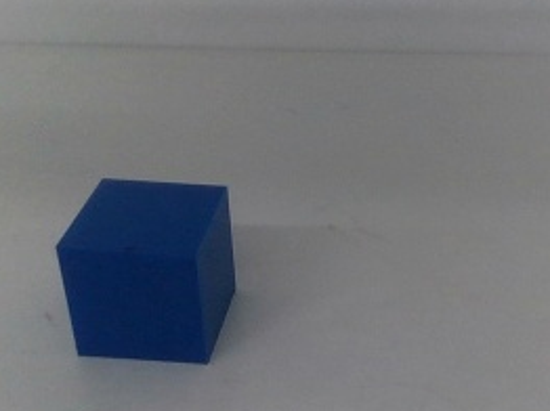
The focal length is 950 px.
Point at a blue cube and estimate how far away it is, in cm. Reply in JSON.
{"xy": [145, 246], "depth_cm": 33.7}
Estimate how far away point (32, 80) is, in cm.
58.9
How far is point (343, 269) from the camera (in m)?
0.418
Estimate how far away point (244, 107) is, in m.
0.560
